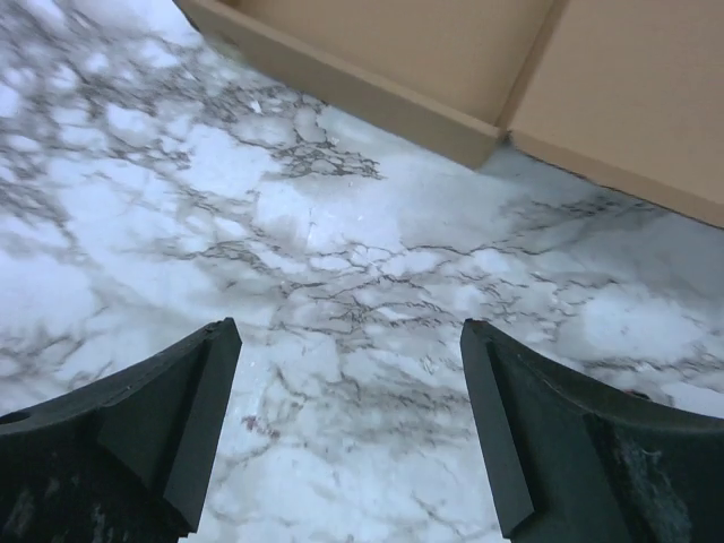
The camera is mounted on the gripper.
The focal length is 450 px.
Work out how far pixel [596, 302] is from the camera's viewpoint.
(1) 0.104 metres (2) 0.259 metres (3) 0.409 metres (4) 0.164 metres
2
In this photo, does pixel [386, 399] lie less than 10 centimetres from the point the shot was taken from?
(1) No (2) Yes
1
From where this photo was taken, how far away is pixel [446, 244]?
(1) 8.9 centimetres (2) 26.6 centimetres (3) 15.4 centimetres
2
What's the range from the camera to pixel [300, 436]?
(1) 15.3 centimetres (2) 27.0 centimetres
2
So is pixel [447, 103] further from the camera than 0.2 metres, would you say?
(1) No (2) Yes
2
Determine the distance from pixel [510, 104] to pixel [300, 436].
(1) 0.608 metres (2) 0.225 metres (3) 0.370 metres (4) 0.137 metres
2
